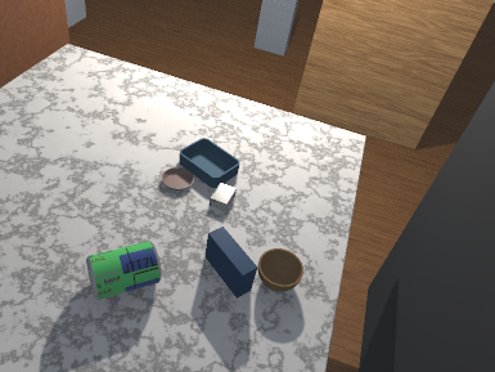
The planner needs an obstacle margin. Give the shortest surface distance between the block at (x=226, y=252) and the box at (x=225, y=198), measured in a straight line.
roughly 10 centimetres
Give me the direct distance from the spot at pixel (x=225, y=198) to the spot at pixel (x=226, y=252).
roughly 18 centimetres
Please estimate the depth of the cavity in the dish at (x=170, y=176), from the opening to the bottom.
roughly 1 centimetre
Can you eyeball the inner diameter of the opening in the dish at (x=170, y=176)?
roughly 7 centimetres
